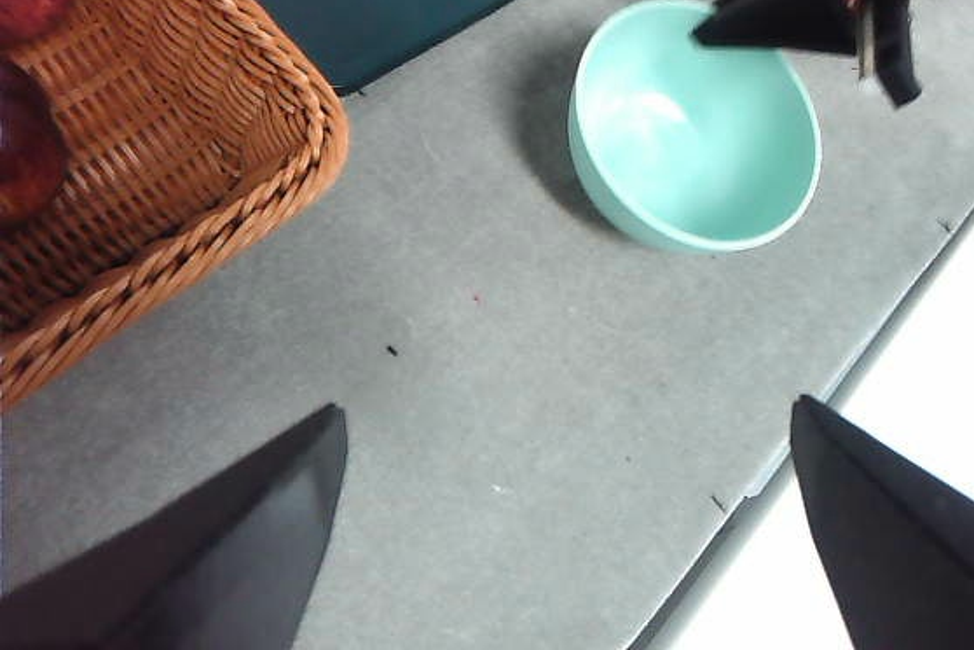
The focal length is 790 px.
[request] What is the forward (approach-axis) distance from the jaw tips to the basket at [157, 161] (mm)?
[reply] 205 mm or so.
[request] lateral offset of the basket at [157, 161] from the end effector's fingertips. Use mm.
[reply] 167 mm left, more or less.
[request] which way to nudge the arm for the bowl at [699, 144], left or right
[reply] From what I can see, right.
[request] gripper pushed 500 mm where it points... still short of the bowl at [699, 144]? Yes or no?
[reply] No
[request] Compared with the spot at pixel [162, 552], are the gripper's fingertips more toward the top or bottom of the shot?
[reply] The gripper's fingertips are closer to the top edge than the spot at pixel [162, 552].
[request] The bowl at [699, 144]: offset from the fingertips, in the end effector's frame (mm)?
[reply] It's 66 mm right, 32 mm down and 302 mm forward in the gripper's frame.
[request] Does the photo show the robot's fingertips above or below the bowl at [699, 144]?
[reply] The robot's fingertips appear below the bowl at [699, 144] in the photo.
